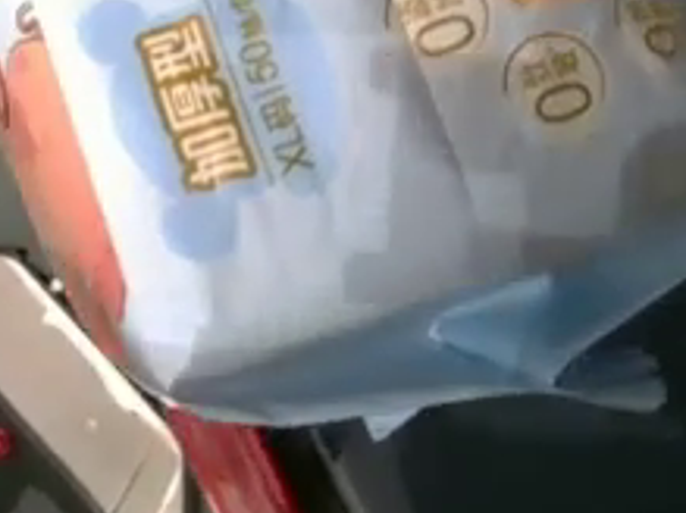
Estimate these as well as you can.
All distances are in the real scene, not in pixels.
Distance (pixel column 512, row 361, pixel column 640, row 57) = 34 mm
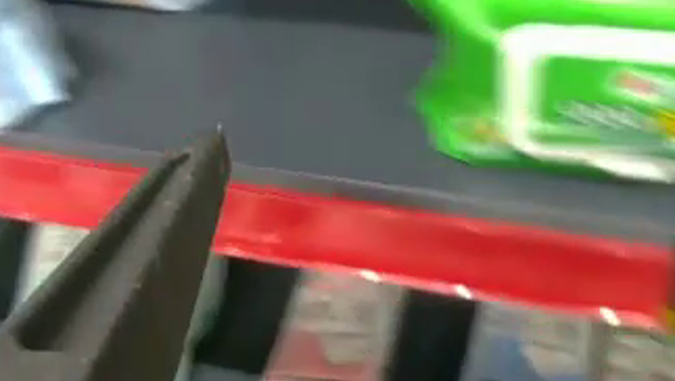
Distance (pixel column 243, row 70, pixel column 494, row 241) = 195 mm
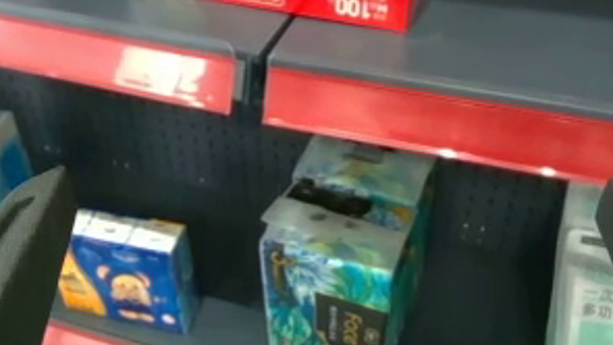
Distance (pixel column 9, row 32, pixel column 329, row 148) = 323 mm
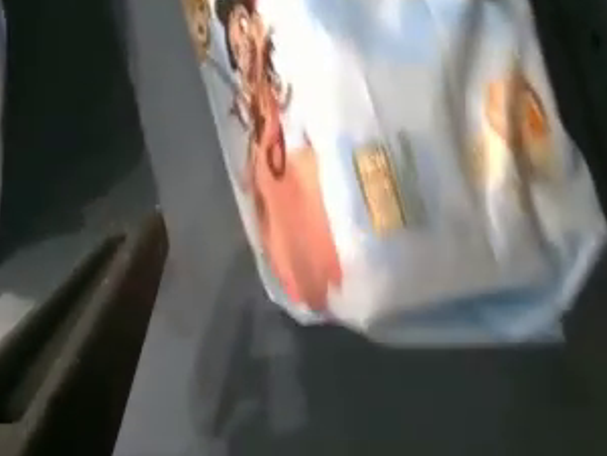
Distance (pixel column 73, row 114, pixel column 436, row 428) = 173 mm
